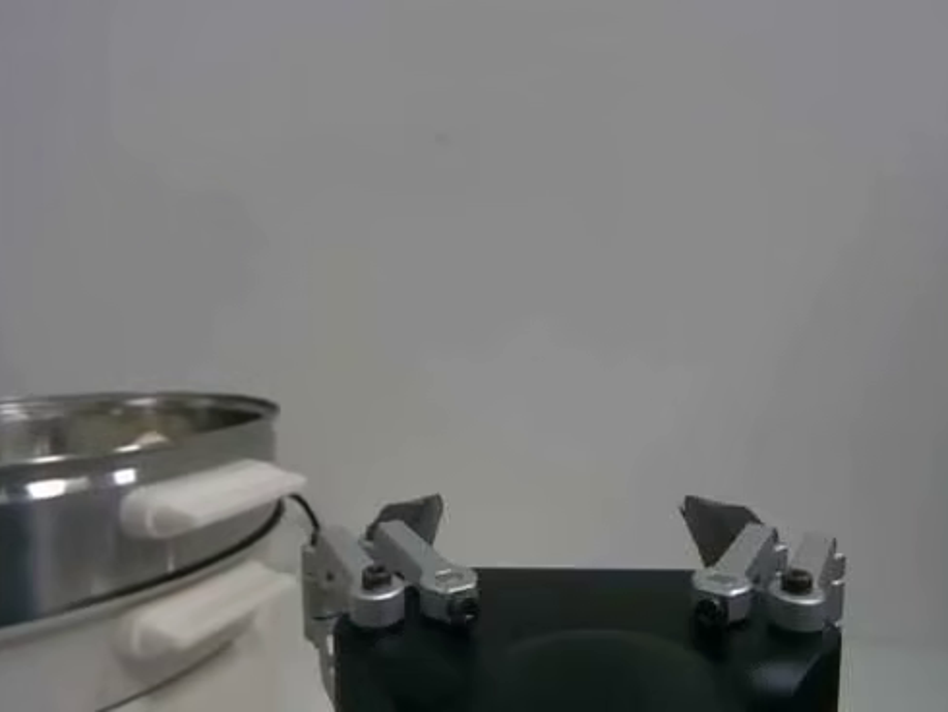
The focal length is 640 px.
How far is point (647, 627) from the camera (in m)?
0.145
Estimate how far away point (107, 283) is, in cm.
76.4
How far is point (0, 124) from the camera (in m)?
0.802
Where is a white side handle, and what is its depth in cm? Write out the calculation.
Pixel: (209, 496)
Edges: (123, 522), (299, 475)
Span in the image = √((299 − 123)² + (522 − 475)²) = 182 px
Actual span ≈ 9.1 cm
Depth = focal length × actual span ÷ span in the image = 640 × 9.1 ÷ 182 = 32.0 cm
